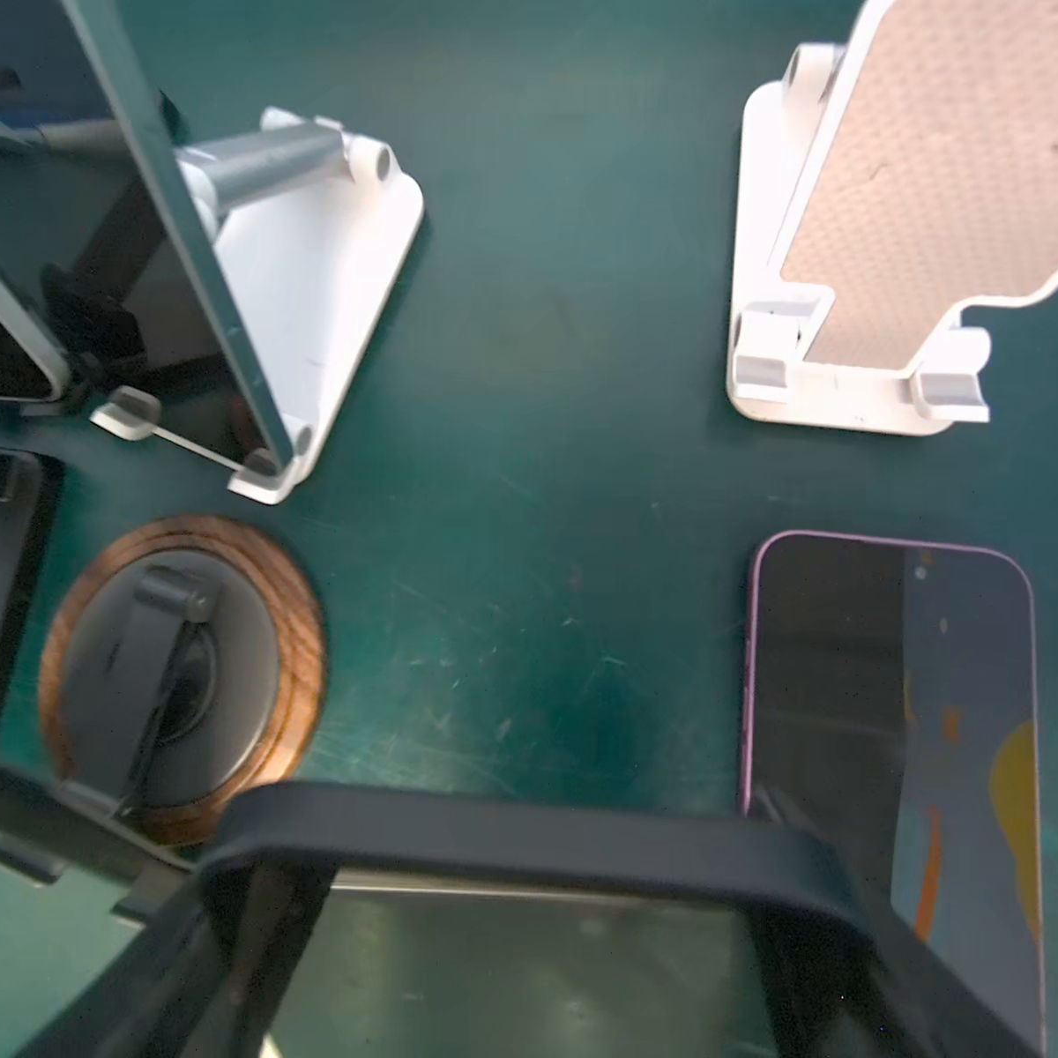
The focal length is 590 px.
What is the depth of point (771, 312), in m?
0.180
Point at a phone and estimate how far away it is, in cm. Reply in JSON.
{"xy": [890, 633], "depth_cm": 17.0}
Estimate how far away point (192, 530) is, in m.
0.194
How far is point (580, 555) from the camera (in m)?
0.185
